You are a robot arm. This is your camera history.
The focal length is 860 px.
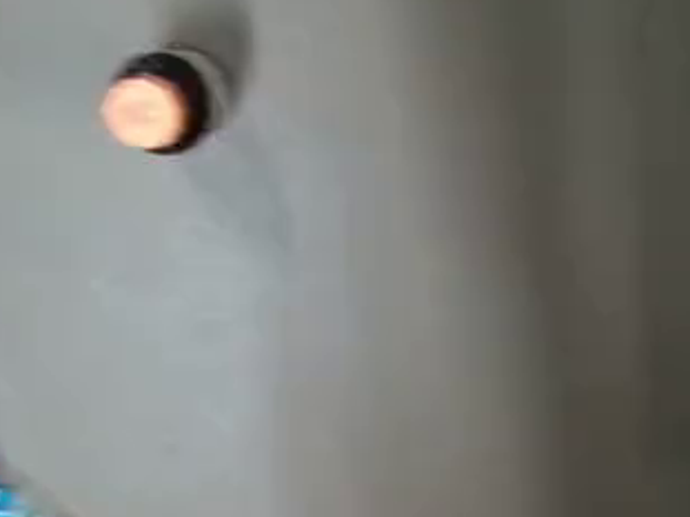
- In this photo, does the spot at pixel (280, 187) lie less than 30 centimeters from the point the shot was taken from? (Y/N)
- N
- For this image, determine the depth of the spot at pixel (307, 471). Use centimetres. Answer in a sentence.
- The spot at pixel (307, 471) appears at a camera distance of 52.2 centimeters.
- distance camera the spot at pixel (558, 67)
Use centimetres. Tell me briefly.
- The depth of the spot at pixel (558, 67) is 45.4 centimeters.
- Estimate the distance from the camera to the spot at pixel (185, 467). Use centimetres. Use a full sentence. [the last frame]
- The distance from the camera to the spot at pixel (185, 467) comes out to 52.3 centimeters.
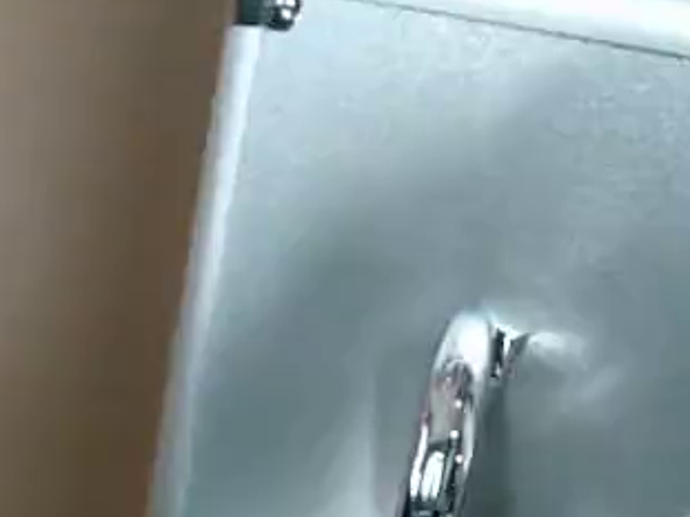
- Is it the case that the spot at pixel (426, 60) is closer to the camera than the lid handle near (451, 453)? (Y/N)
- N
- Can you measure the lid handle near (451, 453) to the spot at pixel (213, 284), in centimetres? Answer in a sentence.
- The 3D distance between the lid handle near (451, 453) and the spot at pixel (213, 284) comes to 6.7 centimeters.
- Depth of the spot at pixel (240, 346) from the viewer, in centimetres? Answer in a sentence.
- As far as I can tell, the spot at pixel (240, 346) is 17.8 centimeters from the camera.
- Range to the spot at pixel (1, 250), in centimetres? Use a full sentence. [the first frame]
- The distance from the camera to the spot at pixel (1, 250) comes out to 49.1 centimeters.
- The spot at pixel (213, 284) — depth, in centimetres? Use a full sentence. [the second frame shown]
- The distance from the camera to the spot at pixel (213, 284) comes out to 17.8 centimeters.
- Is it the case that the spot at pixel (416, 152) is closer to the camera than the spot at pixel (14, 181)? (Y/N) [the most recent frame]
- Y
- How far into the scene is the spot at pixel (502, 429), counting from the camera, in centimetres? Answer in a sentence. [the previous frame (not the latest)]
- The range from the camera to the spot at pixel (502, 429) is 51.1 centimeters.
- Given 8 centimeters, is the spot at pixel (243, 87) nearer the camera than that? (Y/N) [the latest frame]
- N
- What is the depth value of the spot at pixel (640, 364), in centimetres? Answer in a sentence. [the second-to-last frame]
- The camera sees the spot at pixel (640, 364) at a depth of 49.7 centimeters.
